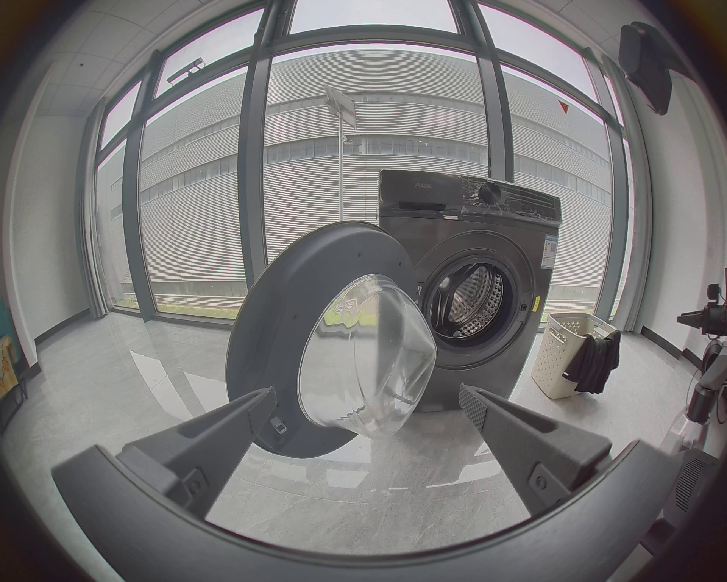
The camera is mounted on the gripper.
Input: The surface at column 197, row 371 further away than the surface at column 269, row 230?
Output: no
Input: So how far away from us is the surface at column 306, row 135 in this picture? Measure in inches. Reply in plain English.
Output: Depth: 37.5 inches.
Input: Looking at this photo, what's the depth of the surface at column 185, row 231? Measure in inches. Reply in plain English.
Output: Close to 45.5 inches.
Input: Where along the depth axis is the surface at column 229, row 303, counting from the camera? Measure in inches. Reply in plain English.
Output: Approximately 51.9 inches.
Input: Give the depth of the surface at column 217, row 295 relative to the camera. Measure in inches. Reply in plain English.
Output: Close to 51.3 inches.
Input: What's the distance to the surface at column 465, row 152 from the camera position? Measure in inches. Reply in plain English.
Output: The depth is 36.6 inches.
